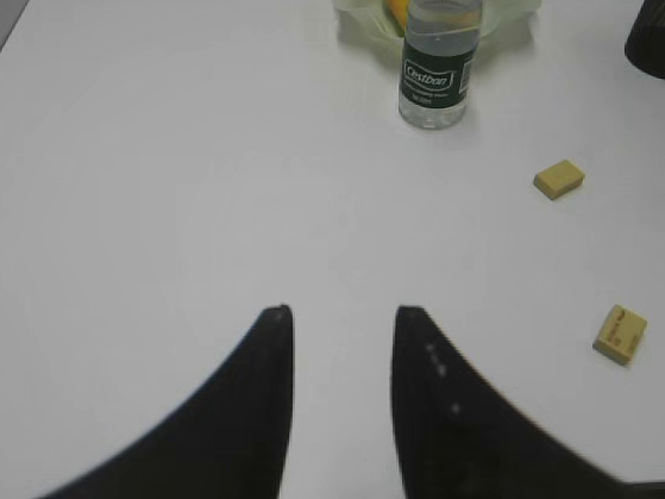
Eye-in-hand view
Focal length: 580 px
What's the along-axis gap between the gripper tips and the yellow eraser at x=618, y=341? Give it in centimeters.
20.6 centimeters

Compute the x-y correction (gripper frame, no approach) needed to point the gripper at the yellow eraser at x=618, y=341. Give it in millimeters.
right: 175 millimeters, down: 143 millimeters

